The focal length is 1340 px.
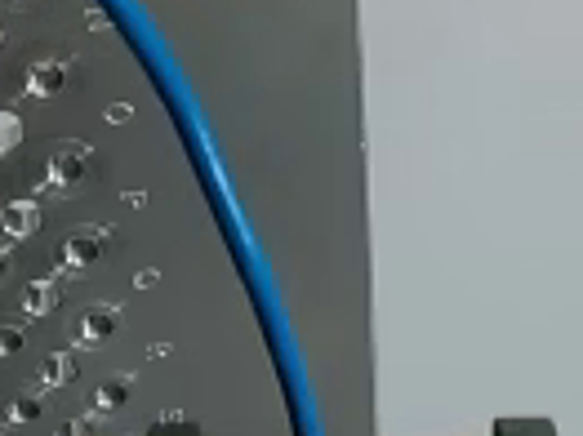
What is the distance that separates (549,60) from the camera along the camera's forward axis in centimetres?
97.4

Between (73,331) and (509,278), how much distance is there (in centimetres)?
80.7

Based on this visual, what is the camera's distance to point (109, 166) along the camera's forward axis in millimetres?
275

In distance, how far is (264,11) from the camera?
0.866 feet

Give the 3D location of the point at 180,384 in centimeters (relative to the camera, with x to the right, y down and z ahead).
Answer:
(-2.6, 3.8, 30.7)

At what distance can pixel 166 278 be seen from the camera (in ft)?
0.957

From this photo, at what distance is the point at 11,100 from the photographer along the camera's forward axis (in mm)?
264

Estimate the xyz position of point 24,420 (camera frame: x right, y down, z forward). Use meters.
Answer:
(-0.061, 0.046, 0.305)

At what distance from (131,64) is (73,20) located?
0.046 ft

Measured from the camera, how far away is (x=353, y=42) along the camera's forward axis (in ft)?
0.887

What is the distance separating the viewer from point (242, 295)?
29.7 centimetres

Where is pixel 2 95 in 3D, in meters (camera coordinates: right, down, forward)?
(-0.056, -0.023, 0.263)

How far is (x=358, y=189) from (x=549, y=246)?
2.599ft

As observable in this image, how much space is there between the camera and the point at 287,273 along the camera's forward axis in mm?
296

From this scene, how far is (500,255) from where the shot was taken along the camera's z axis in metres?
1.055
